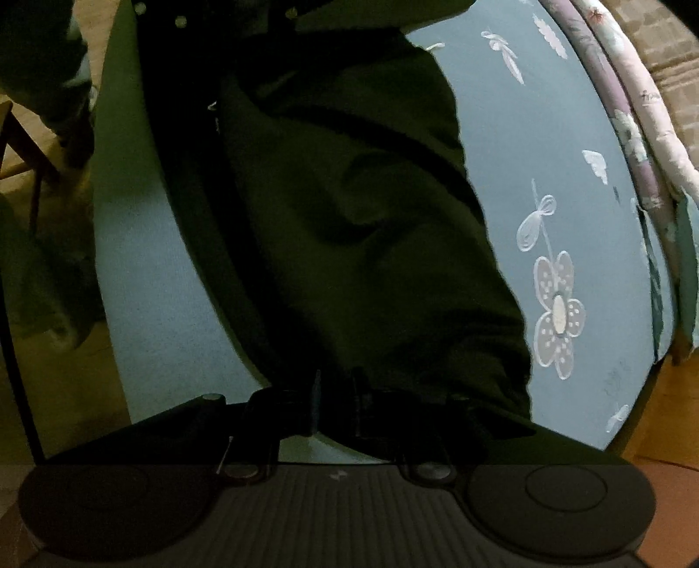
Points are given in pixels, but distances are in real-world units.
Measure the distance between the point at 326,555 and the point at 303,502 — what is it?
0.012 metres

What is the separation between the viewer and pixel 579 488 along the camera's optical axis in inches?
1.67

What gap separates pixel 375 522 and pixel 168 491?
0.125ft

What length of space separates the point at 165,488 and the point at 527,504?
0.067m

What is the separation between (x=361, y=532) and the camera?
4.2cm

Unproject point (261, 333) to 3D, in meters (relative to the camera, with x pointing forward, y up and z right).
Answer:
(0.160, -0.017, -0.039)

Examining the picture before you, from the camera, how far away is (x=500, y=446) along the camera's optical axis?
0.203ft

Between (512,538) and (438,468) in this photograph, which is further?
(438,468)

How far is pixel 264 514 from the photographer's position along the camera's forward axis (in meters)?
0.045

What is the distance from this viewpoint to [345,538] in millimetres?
41

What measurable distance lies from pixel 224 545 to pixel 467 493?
4.3 centimetres

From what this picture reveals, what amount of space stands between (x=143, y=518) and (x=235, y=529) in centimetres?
1.7

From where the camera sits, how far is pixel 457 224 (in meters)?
0.190

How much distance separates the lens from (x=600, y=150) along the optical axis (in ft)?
1.229

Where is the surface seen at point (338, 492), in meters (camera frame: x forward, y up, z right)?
(0.052, -0.035, 0.000)

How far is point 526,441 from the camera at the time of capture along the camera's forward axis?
0.201ft

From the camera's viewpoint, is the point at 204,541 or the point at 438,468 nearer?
the point at 204,541

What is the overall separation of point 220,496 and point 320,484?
0.062 feet

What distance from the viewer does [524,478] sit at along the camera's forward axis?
0.163ft

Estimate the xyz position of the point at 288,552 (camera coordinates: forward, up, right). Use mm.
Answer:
(38, -38, -8)
